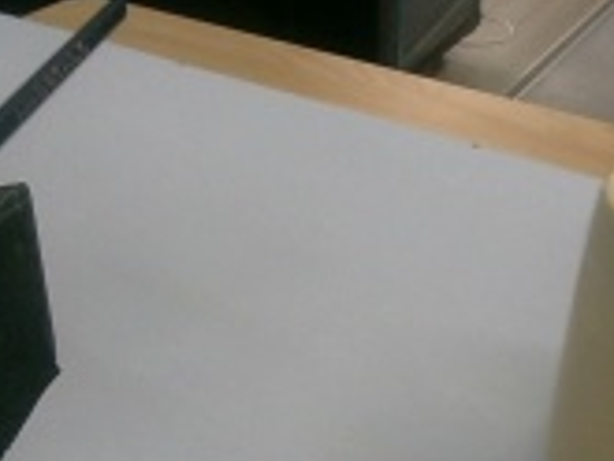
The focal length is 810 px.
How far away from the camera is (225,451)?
270 millimetres

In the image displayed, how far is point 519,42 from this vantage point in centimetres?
220.9

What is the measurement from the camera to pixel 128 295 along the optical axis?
338mm

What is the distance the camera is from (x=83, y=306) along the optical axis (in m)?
0.334

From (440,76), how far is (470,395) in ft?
6.009

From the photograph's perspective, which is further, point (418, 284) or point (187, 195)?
point (187, 195)

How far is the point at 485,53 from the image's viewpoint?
7.064 ft

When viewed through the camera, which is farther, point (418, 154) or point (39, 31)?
point (39, 31)

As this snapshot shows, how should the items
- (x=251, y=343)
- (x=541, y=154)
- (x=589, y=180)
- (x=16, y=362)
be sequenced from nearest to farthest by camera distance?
(x=16, y=362) → (x=251, y=343) → (x=589, y=180) → (x=541, y=154)

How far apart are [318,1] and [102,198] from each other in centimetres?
117.6

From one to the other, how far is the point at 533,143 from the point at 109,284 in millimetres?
259

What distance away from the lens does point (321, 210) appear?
383mm

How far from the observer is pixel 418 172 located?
406mm

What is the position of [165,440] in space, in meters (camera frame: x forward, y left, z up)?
(0.275, 0.047, -0.071)

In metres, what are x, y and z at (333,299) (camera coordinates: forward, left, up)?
(0.330, -0.011, -0.028)

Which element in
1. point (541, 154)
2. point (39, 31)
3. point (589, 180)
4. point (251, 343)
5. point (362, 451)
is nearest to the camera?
point (362, 451)

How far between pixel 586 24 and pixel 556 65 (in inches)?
12.99

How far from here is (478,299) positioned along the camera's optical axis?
0.326 m

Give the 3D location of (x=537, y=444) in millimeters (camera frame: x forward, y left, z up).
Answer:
(265, -77, -72)

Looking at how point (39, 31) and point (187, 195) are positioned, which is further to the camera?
point (39, 31)

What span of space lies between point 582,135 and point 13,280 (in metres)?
0.436

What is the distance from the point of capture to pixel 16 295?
3.43 inches

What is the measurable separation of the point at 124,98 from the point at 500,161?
0.223 m
